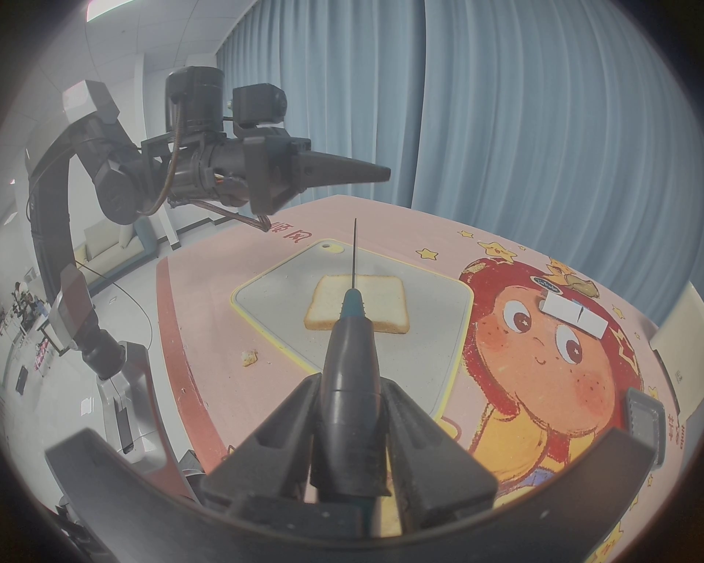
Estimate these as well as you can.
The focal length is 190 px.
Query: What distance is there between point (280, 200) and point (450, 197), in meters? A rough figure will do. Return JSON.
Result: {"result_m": 0.95}
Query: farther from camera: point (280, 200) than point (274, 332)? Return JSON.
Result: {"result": false}
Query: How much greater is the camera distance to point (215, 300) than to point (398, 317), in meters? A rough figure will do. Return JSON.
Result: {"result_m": 0.04}
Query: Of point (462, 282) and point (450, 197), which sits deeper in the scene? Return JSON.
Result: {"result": "point (450, 197)"}
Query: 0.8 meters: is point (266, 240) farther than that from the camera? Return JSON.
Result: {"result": false}
